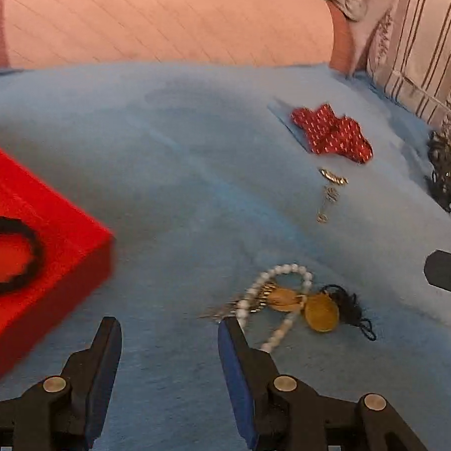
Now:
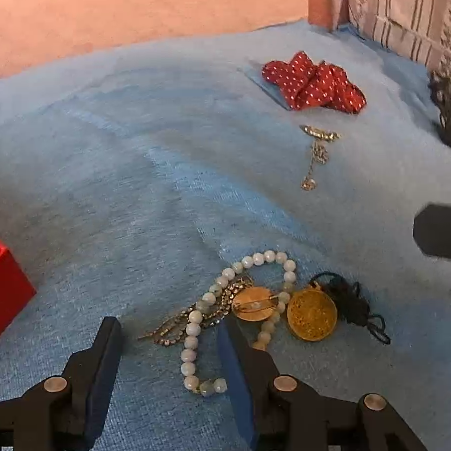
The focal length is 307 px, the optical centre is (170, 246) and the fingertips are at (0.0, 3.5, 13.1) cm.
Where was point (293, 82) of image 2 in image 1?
[317, 130]
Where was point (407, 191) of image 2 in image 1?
[398, 233]
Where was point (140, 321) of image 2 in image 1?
[200, 305]
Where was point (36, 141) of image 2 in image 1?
[100, 140]
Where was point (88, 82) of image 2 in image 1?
[143, 94]
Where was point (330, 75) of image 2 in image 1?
[348, 128]
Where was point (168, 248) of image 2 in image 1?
[219, 252]
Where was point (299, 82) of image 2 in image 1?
[321, 131]
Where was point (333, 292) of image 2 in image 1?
[338, 300]
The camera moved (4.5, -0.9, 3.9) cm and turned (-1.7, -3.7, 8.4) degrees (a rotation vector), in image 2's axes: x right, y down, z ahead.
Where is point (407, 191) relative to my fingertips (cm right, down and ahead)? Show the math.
Same point in image 1: (398, 233)
Lens distortion: too large to triangulate
Depth ~ 17.6 cm
Right of the camera ~ 17.6 cm
Down from the camera ~ -4.1 cm
Offset = (right, down, depth) - fingertips = (17.6, -4.1, 17.6) - (0.0, 3.5, 13.1) = (17.6, -7.6, 4.5) cm
Between the fingers? no
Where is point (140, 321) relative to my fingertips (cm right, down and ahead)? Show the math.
Same point in image 1: (200, 305)
Lens distortion: small
Corrected for the turn = (200, 305) rotated by (1.7, 3.7, -8.4) degrees = (228, 290)
Disparity in x = 228 - 140 = 88 px
Pixels from centre = 228 - 170 = 58 px
Depth = (focal length * move right - pixels from centre * move ahead) / disparity = (307 * 4.5 - 58 * 3.9) / 88 = (1381.5 - 226.2) / 88 = 1155.3 / 88 = 13.1 cm
Right of the camera = (x - centre x) * depth / focal length = (140 - 170) * 13.1 / 307 = -1.3 cm
Down from the camera = (y - centre y) * depth / focal length = (321 - 246) * 13.1 / 307 = 3.2 cm
Offset = (right, down, depth) - fingertips = (-1.3, 3.2, 13.1) - (0.0, 3.5, 13.1) = (-1.3, -0.3, 0.0) cm
Between the fingers? yes
